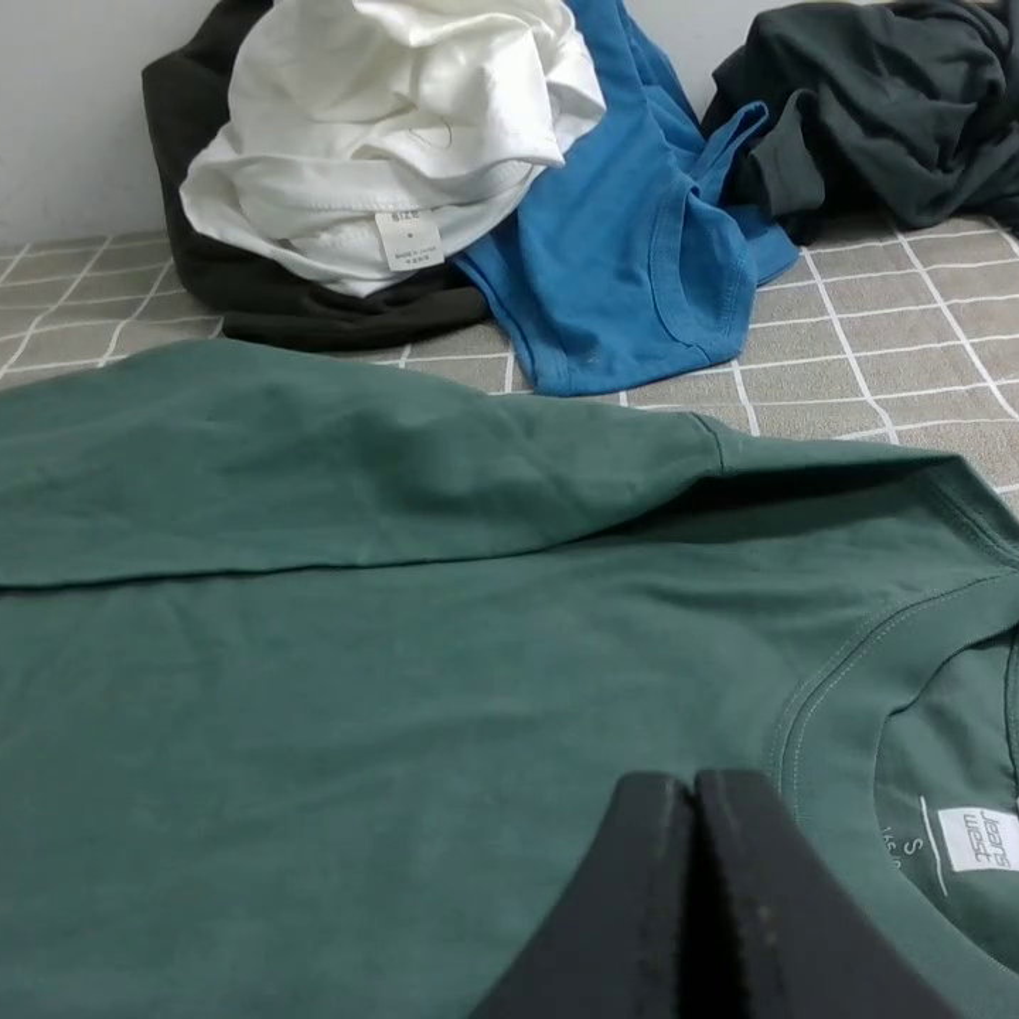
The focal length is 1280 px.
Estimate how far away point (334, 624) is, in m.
0.423
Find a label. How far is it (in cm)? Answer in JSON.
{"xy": [985, 839], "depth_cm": 31.9}
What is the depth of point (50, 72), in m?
0.740
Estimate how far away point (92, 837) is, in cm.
35.1
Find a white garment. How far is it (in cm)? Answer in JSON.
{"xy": [406, 104], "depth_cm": 58.8}
